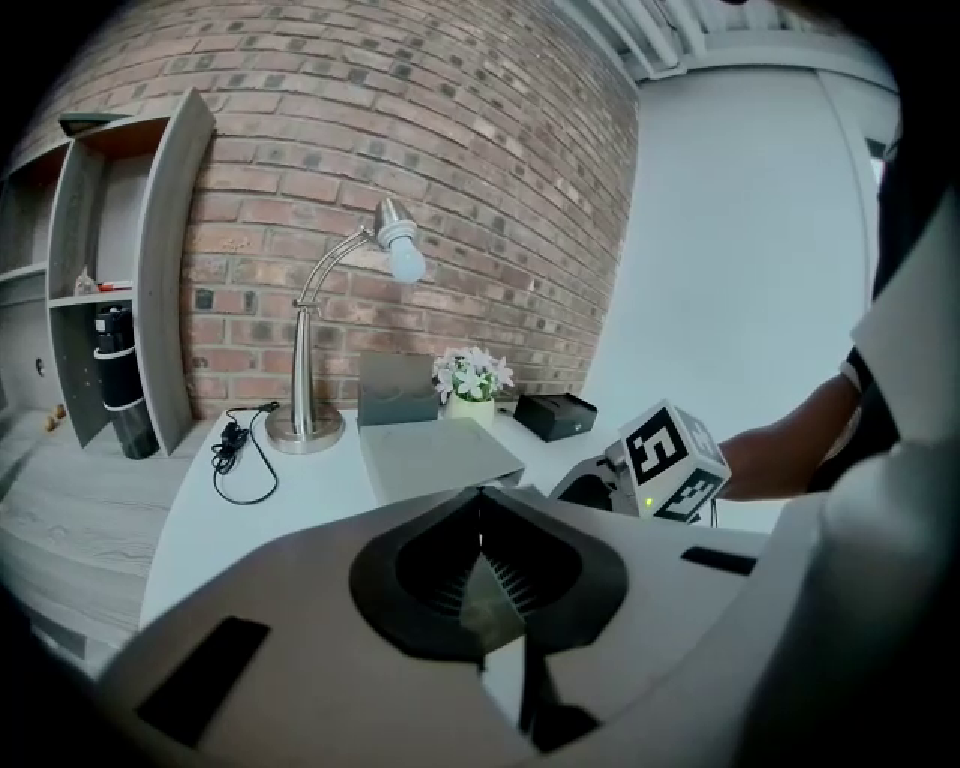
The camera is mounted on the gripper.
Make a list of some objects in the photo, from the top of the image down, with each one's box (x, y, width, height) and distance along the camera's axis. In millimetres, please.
1. silver desk lamp: [266, 198, 160, 256]; 352 mm
2. potted white flower: [434, 346, 79, 80]; 476 mm
3. gray box: [357, 352, 81, 76]; 464 mm
4. black box: [514, 393, 83, 48]; 575 mm
5. gray box: [360, 418, 164, 86]; 327 mm

